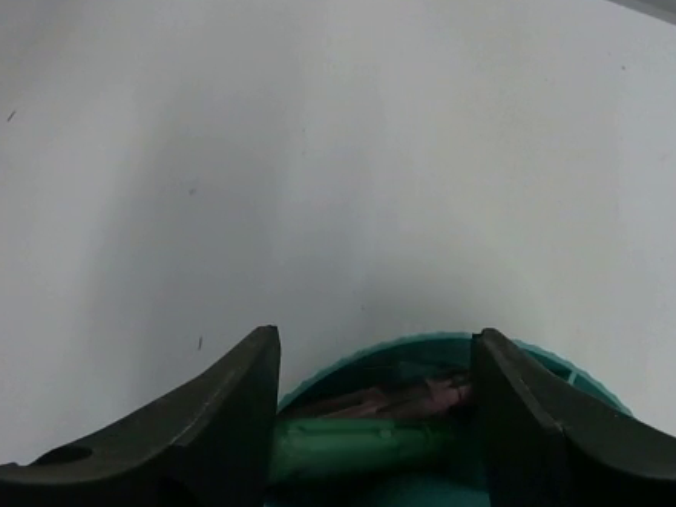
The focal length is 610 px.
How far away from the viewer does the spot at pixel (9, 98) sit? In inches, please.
10.2 in
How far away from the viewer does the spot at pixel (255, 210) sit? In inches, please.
10.5 in
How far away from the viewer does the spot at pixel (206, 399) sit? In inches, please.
3.9 in
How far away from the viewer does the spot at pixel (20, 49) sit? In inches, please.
10.4 in
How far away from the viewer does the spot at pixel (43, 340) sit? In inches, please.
9.3 in
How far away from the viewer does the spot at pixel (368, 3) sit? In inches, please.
12.0 in
